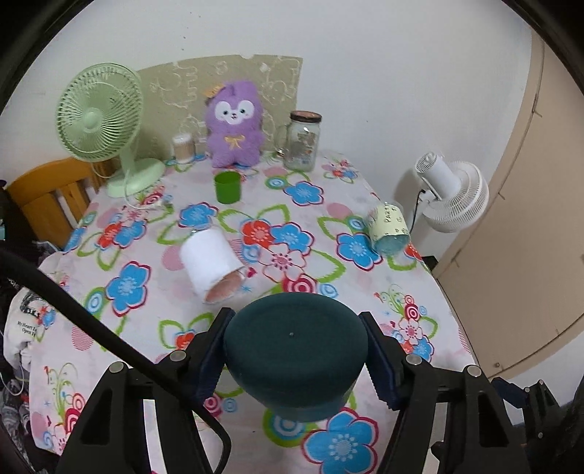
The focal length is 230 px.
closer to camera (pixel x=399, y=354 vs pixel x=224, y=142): pixel x=399, y=354
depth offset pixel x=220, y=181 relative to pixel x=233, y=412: 0.21 metres
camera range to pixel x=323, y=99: 0.51 metres
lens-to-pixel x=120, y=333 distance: 0.22 metres
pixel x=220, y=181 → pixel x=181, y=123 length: 0.28 metres
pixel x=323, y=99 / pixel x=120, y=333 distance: 0.68 metres
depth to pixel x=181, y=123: 0.47 metres
